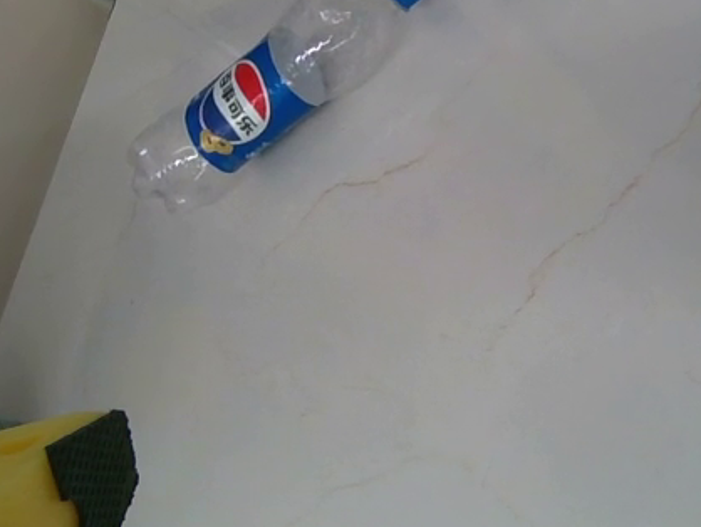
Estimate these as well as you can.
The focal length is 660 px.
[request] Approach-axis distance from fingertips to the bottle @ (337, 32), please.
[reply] The bottle: 31.6 centimetres.
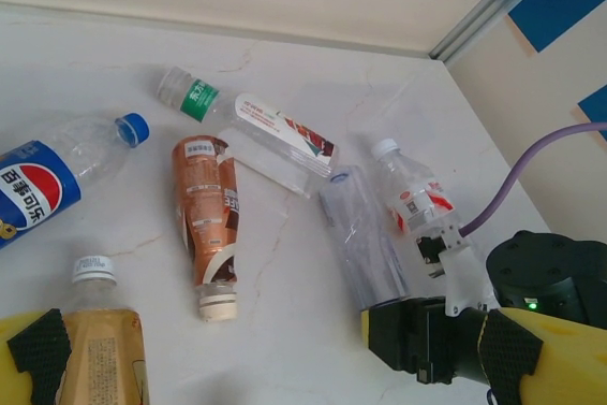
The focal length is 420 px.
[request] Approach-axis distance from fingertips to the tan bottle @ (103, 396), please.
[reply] The tan bottle @ (103, 396): 10.0 centimetres.
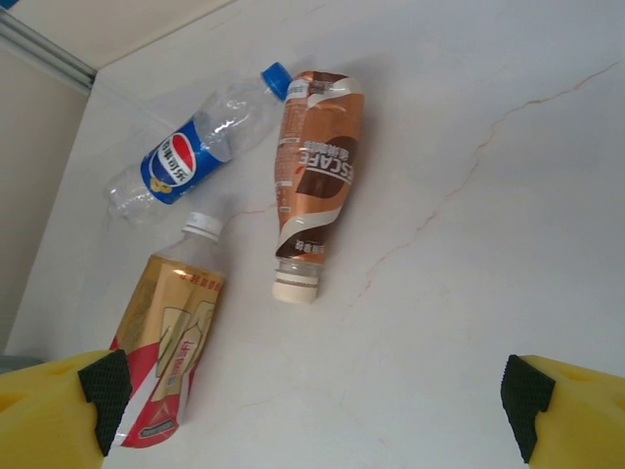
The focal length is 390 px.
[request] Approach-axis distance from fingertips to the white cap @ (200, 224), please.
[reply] The white cap @ (200, 224): 22.1 centimetres.
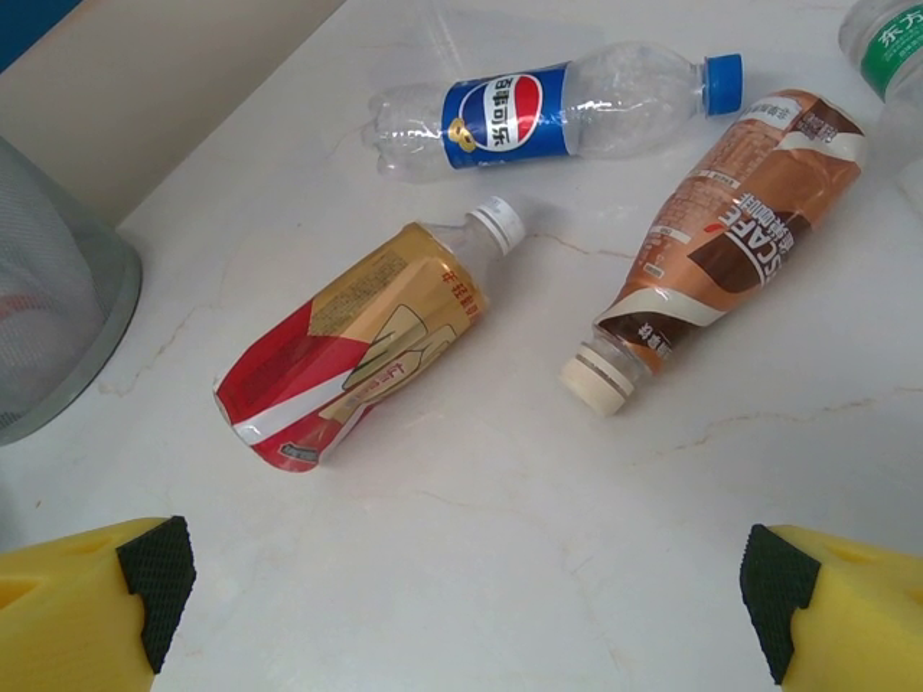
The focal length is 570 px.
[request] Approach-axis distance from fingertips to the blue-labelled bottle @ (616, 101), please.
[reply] The blue-labelled bottle @ (616, 101): 28.1 centimetres.
